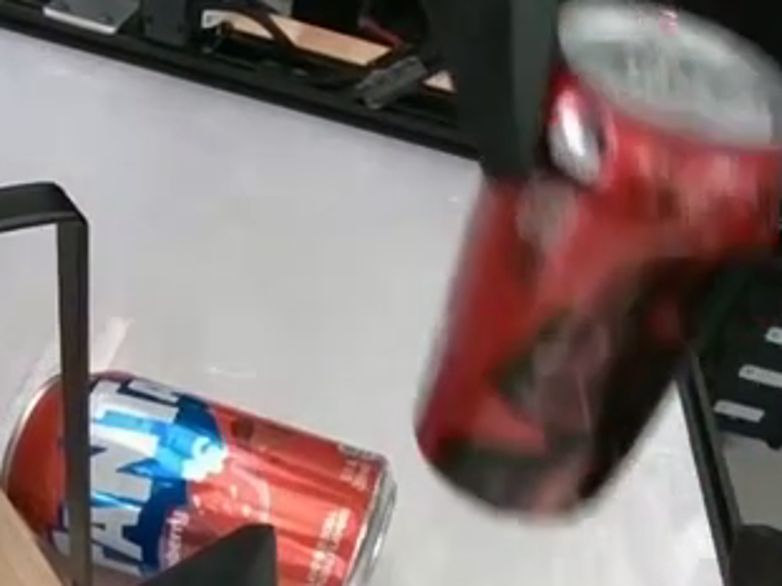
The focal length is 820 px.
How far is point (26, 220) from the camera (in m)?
0.135
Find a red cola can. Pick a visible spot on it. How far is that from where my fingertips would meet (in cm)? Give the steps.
Where the fingertips would meet: at (499, 557), depth ≈ 11.0 cm
Red cola can: at (599, 242), depth ≈ 15.9 cm
Forward = object depth - fingertip depth = 15.9 - 11.0 = 4.9 cm
Right of the fingertips ≈ 2.4 cm
Down from the fingertips ≈ -5.3 cm
Total distance = √(forward² + right² + down²) = √(4.9² + 2.4² + (-5.3)²) = 7.6 cm
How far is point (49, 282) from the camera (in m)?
0.391
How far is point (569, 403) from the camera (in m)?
0.178
